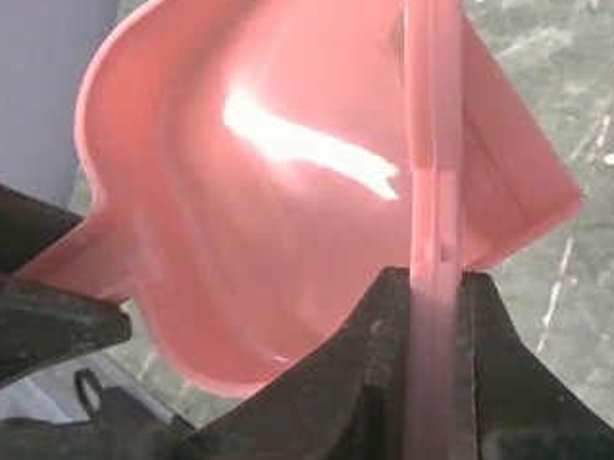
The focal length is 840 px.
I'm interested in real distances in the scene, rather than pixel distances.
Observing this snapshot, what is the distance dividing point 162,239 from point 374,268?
0.072 meters

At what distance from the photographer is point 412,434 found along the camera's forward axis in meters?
0.115

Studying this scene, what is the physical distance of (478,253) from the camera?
244 millimetres

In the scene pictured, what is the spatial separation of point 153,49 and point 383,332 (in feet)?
0.706

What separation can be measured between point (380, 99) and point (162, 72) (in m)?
0.084

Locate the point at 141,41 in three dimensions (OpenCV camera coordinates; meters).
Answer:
(-0.055, -0.065, 0.298)

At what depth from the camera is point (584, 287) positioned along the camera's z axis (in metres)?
0.386

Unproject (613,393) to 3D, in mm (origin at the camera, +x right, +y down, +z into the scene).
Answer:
(140, 76, 369)

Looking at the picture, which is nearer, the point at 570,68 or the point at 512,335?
the point at 512,335

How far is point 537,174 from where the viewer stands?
9.09 inches

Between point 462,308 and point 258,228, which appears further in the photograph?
point 258,228

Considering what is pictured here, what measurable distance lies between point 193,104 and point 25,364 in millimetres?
107

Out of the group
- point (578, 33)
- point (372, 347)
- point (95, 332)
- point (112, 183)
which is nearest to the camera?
point (372, 347)

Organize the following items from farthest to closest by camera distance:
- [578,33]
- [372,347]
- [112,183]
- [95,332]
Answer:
1. [578,33]
2. [112,183]
3. [95,332]
4. [372,347]

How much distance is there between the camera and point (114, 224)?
0.284 m

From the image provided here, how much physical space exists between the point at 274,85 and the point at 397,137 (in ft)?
0.185

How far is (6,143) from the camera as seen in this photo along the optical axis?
783 mm

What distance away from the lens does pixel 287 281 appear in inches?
11.52

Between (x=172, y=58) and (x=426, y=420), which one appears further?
(x=172, y=58)

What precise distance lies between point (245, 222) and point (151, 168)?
3.7 centimetres

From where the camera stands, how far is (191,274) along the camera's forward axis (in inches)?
11.45

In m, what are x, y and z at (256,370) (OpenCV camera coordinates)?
(-0.014, 0.043, 0.265)

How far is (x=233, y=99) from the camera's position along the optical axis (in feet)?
1.026
